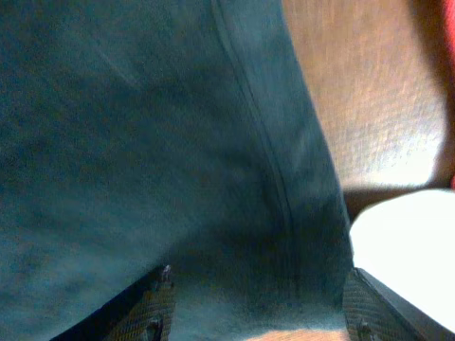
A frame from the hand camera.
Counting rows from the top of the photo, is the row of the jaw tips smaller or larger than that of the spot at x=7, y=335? smaller
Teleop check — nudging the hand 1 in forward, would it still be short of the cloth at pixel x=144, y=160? yes
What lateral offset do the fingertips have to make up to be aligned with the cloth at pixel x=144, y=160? left by 4.9 cm
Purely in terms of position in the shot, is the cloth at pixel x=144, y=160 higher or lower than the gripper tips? higher
